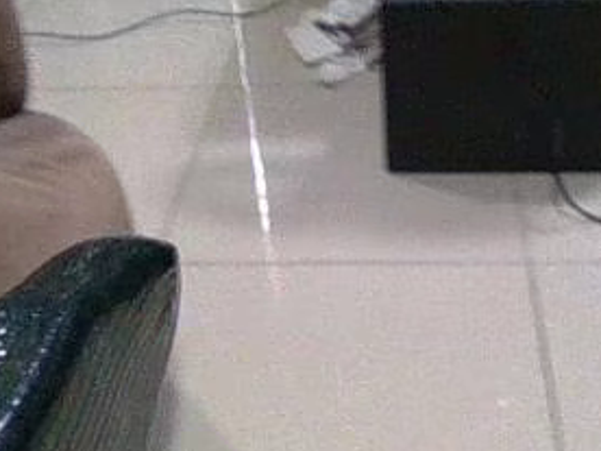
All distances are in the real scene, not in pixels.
Any idea how far point 545,284 is from point 127,269? Roughly is fine. Say it as you would aloud.
One thousand one hundred ninety-one millimetres
Any idea how far point 138,338 is from point 565,186? Roughly is fine. Say it as you would aloud.
One thousand three hundred seventy-nine millimetres
Any idea how far point 20,447 is from point 57,364? Roughly is fine. Say it as you would aloud.
Eight millimetres
I'm trying to figure out if point 545,284 or point 57,364 is closer to the camera. Which?
Point 57,364
Depth difference? point 565,186 vs. point 127,269. Roughly is fine. Say it as you would aloud.
One thousand three hundred four millimetres
depth of point 20,447
Roughly is fine. Say it as you would aloud.
Sixty-six millimetres
Give the depth of point 40,317 relative to the camera. Roughly is fine. Say it as you would aloud.
Seventy-nine millimetres
